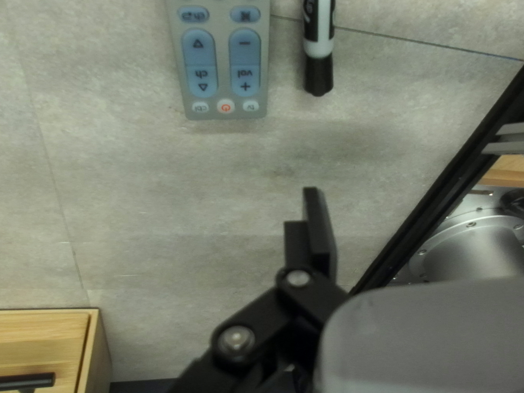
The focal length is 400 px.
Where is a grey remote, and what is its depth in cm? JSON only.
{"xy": [222, 60], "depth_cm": 20.4}
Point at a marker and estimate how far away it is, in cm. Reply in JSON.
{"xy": [318, 42], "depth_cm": 20.8}
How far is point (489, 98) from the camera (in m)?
0.274
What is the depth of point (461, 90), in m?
0.267
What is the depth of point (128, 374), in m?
0.608
